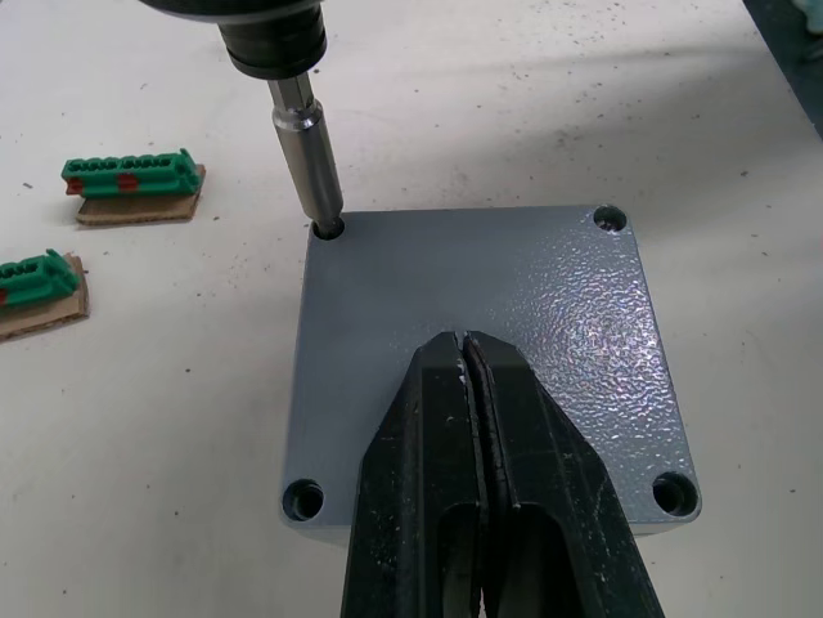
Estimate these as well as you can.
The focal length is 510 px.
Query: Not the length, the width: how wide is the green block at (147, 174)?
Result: 1.5 centimeters
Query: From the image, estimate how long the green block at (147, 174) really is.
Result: 5.0 centimeters
